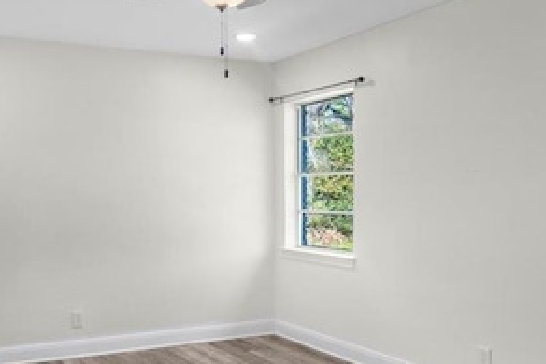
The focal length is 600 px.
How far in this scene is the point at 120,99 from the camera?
4.89 meters

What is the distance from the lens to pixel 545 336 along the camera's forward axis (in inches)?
138

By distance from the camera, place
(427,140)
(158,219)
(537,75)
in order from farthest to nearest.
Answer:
(158,219) > (427,140) > (537,75)

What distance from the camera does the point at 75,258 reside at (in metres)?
4.65

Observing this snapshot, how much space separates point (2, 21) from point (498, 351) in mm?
3815

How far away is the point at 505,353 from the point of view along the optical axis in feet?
12.1

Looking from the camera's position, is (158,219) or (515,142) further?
(158,219)

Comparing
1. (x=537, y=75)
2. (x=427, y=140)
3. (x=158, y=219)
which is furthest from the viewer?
(x=158, y=219)

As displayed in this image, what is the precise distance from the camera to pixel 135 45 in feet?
15.9

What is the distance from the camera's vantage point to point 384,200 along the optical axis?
4540 mm

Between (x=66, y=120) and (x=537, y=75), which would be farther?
(x=66, y=120)

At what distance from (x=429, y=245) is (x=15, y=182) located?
9.94ft

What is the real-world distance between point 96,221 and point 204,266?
1.08 m

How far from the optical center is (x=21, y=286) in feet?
14.4

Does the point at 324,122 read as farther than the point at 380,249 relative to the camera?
Yes

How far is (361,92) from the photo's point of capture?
186 inches

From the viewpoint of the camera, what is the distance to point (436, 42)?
13.6 ft

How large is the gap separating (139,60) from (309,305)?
2.53 meters

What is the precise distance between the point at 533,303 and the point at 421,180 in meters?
1.07

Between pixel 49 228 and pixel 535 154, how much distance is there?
336 cm

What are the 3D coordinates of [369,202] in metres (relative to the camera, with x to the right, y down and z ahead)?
(0.69, 0.16, 4.66)

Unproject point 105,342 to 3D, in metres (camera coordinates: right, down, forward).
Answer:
(-1.37, 1.32, 4.71)

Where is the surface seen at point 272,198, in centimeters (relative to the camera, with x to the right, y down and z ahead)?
(-3, 16, 569)
